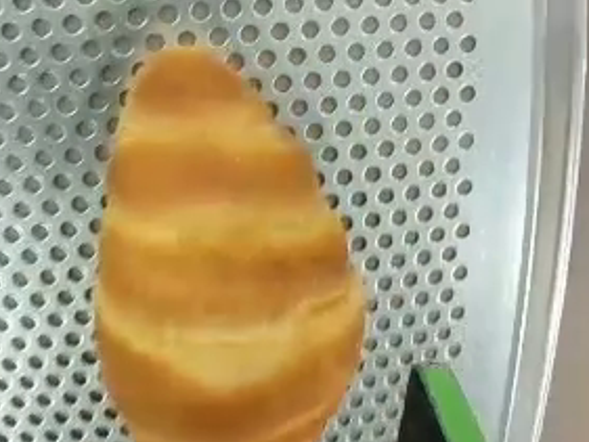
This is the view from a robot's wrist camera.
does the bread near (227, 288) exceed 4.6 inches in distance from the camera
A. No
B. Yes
B
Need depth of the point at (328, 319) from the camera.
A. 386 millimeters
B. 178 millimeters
B
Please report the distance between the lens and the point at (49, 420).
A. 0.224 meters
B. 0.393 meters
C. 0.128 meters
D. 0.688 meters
A
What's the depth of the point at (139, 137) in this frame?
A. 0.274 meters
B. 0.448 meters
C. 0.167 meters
C
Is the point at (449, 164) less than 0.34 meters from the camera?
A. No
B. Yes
B
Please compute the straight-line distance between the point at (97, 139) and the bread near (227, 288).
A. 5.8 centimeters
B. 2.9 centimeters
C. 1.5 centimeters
A
